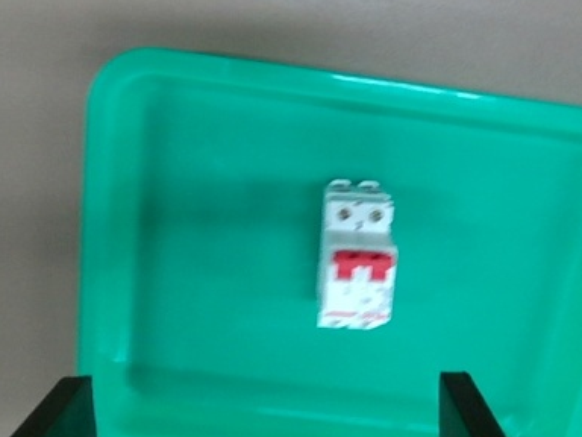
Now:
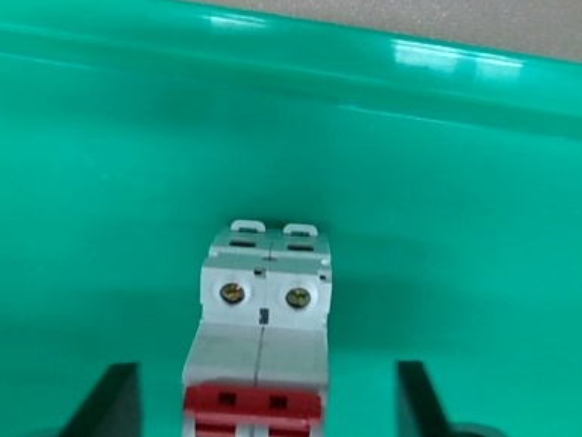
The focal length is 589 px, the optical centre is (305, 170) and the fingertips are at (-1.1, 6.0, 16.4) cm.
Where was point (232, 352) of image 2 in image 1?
[348, 240]
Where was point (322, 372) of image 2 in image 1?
[392, 246]
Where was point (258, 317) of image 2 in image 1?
[357, 225]
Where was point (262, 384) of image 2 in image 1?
[367, 251]
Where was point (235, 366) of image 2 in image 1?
[352, 244]
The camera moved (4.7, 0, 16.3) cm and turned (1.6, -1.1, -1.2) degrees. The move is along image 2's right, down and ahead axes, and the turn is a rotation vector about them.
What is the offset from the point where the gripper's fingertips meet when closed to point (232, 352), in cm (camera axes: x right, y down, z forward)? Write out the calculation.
In image 1: (348, 240)
Lens distortion: small
Corrected for the turn = (348, 240) rotated by (-1.6, 1.1, 1.2) degrees = (358, 258)
Parallax in x = 358 − 232 = 126 px
Pixels from centre = 358 − 305 = 53 px
Depth = (focal length × move right − pixels from centre × move ahead) ÷ parallax = (589 × 4.7 − 53 × 16.3) ÷ 126 = (2768.3 − 863.9) ÷ 126 = 1904.4 ÷ 126 = 15.1 cm
Right of the camera = (x − centre x) × depth ÷ focal length = (232 − 305) × 15.1 ÷ 589 = -1.9 cm
Down from the camera = (y − centre y) × depth ÷ focal length = (352 − 170) × 15.1 ÷ 589 = 4.7 cm
From the fingertips = (right, down, depth) − fingertips = (-1.9, 4.7, 15.1) − (-1.1, 6.0, 16.4) = (-0.8, -1.3, -1.3) cm
Would the fingertips close on that exact spot? maybe
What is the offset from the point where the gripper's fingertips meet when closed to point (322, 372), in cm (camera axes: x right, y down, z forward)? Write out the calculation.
In image 1: (392, 246)
Lens distortion: small
Corrected for the turn = (392, 246) rotated by (-1.6, 1.1, 1.2) degrees = (402, 265)
Parallax in y = 265 − 372 = -107 px
Pixels from centre = 265 − 170 = 95 px
Depth = (focal length × move down − pixels from centre × move ahead) ÷ parallax = (589 × 0 − 95 × 16.3) ÷ (-107) = (0 − 1548.5) ÷ (-107) = -1548.5 ÷ (-107) = 14.5 cm
Right of the camera = (x − centre x) × depth ÷ focal length = (322 − 305) × 14.5 ÷ 589 = 0.4 cm
Down from the camera = (y − centre y) × depth ÷ focal length = (372 − 170) × 14.5 ÷ 589 = 5.0 cm
From the fingertips = (right, down, depth) − fingertips = (0.4, 5.0, 14.5) − (-1.1, 6.0, 16.4) = (1.5, -1.0, -1.9) cm
Would the fingertips close on that exact spot? maybe
